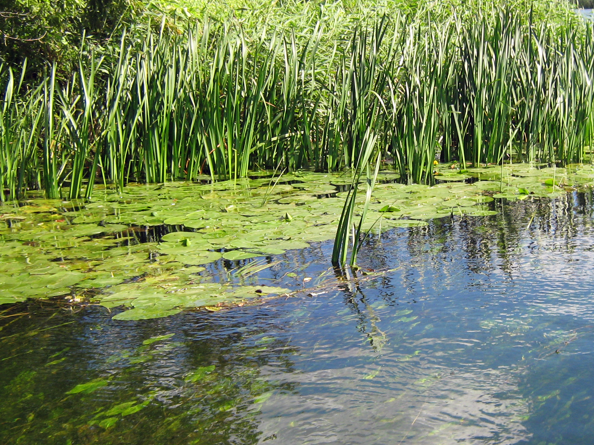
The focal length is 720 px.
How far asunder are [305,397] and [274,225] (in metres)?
2.01

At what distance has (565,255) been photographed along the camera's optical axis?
390 cm

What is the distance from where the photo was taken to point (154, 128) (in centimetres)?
548

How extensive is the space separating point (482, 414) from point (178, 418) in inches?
40.5

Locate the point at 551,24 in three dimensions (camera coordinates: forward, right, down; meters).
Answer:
(6.34, 2.28, -1.78)

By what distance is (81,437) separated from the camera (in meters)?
2.41

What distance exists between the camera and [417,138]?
5.43 m

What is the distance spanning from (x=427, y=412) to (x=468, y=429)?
162 mm

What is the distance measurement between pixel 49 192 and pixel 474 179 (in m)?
3.13

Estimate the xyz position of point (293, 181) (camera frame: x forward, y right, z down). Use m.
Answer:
(5.56, -0.02, -0.31)

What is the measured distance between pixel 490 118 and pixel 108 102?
294 cm

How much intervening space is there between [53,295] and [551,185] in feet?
11.7

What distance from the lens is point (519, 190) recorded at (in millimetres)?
5106

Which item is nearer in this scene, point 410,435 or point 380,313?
point 410,435

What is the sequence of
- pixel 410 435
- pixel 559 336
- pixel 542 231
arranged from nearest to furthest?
pixel 410 435, pixel 559 336, pixel 542 231

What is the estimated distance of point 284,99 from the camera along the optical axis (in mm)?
5537

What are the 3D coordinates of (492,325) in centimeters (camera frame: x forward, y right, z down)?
(306, 85, 45)

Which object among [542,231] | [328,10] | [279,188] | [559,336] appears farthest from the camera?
[328,10]

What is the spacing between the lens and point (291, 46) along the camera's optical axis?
18.5ft

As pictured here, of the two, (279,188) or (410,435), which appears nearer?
(410,435)

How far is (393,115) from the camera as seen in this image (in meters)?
5.40

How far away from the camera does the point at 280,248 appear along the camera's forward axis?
4.14 m

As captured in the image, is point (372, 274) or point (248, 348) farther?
point (372, 274)
